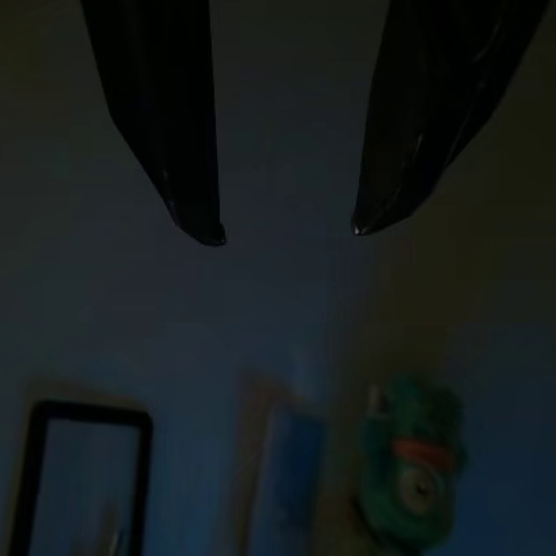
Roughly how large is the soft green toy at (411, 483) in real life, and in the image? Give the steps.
Physical span ≈ 10.2 cm
Edges: (406, 555), (419, 378)
Span in pixels = √((419 - 406)² + (555 - 378)²) = 177 px
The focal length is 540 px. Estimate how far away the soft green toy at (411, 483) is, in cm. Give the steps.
Distance = focal length × physical span / span in pixels = 540 × 10.2 / 177 = 31.1 cm
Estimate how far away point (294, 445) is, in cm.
30.2
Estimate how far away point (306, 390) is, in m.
0.316
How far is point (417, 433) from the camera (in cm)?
30.3
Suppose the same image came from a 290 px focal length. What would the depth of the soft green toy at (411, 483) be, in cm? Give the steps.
Distance = focal length × physical span / span in pixels = 290 × 10.2 / 177 = 16.7 cm
